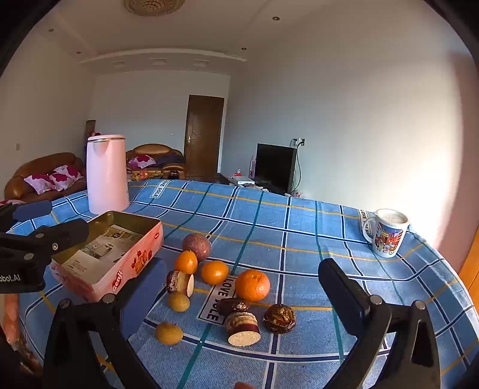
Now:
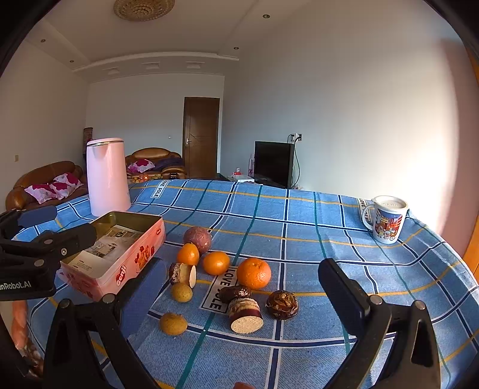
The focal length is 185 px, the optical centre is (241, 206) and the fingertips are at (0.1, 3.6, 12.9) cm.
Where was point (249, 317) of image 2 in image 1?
[247, 332]
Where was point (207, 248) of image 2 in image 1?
[206, 255]
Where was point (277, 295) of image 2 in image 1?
[275, 310]
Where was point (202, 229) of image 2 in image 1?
[201, 236]
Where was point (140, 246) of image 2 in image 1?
[137, 250]
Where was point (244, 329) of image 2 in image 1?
[241, 342]
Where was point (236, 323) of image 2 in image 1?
[234, 337]
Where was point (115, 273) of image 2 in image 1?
[111, 279]
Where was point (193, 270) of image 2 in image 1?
[191, 279]
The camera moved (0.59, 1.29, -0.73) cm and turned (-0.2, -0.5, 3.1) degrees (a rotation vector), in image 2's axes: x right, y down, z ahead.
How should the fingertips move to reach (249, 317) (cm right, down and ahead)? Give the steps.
Match in image 1: (247, 332)
Lens distortion: too large to triangulate
Depth: about 15.6 cm
Right of the camera: about 0.8 cm
Down from the camera: about 10.9 cm
From the fingertips = (right, down, depth) - fingertips = (0.8, 10.9, 15.6) - (0.1, 3.6, 12.9) = (0.7, 7.3, 2.7) cm
Would closing now pinch that exact spot? no
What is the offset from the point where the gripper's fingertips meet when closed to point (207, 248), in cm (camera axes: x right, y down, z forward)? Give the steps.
Match in image 1: (206, 255)
Lens distortion: small
Without the rotation = (206, 255) rotated by (0.2, 0.5, -3.1) degrees = (210, 256)
Disparity in y = 256 - 248 = 8 px, too small to triangulate
Depth: about 28.9 cm
Right of the camera: about -5.5 cm
Down from the camera: about 6.8 cm
From the fingertips = (right, down, depth) - fingertips = (-5.5, 6.8, 28.9) - (0.1, 3.6, 12.9) = (-5.6, 3.2, 16.0) cm
Would closing now pinch that exact spot? no
